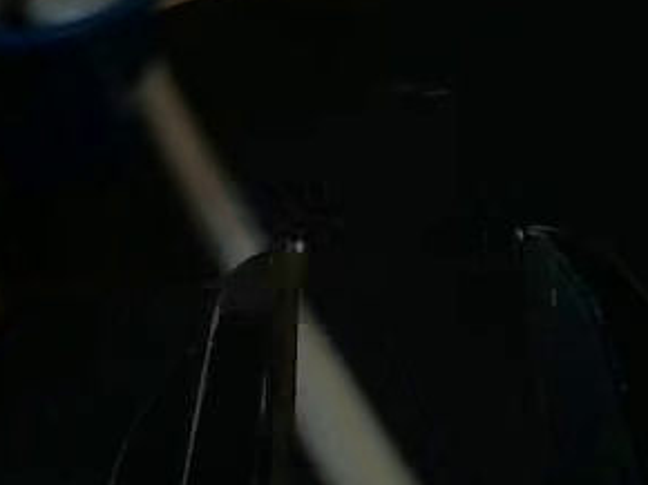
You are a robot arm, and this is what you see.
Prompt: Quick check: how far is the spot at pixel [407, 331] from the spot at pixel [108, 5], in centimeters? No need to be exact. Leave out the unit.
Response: 41

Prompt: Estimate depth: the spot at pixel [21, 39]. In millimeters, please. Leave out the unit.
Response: 703

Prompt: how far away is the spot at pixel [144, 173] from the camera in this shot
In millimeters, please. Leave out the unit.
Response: 971

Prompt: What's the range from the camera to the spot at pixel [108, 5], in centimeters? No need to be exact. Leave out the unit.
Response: 75

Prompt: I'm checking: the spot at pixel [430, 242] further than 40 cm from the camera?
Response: Yes

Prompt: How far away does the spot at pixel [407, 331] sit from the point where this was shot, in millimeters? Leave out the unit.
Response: 887

